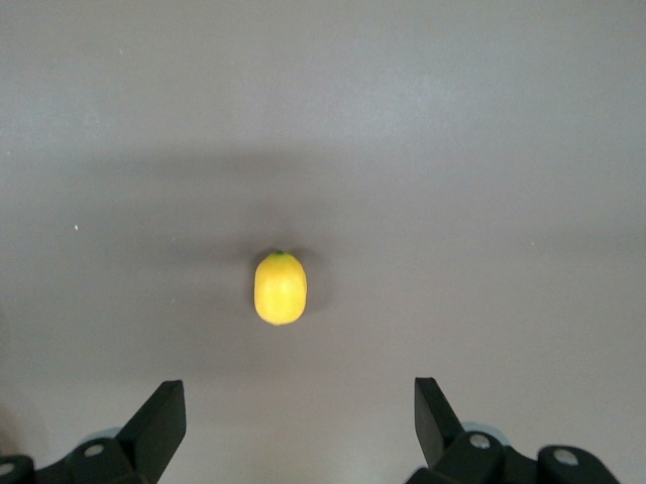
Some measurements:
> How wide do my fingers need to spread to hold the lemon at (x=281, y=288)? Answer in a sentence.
The span of the lemon at (x=281, y=288) from edge to edge is 6 cm.
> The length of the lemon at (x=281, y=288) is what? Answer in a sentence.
Along its longest axis, the lemon at (x=281, y=288) measures 9 cm.
